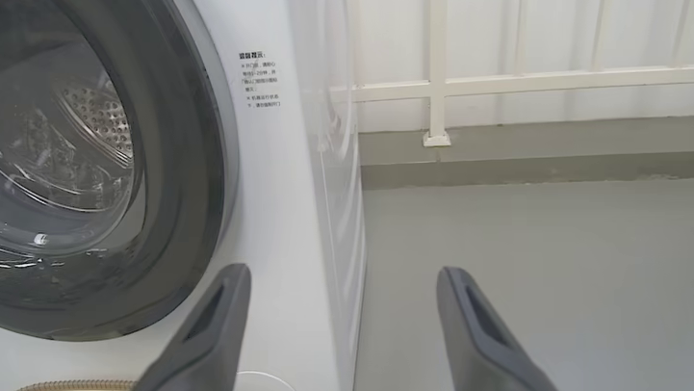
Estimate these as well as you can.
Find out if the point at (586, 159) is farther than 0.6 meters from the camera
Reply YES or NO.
YES
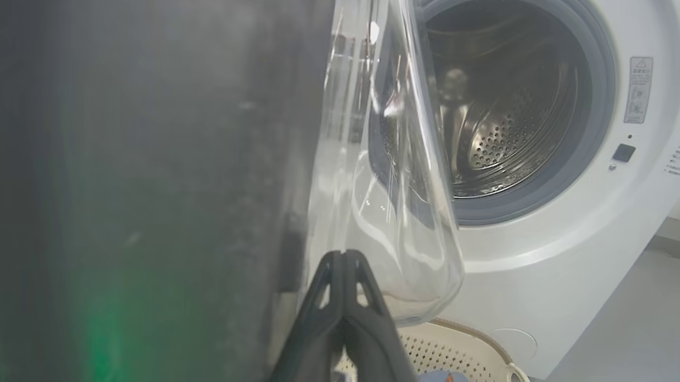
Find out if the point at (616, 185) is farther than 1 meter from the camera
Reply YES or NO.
NO
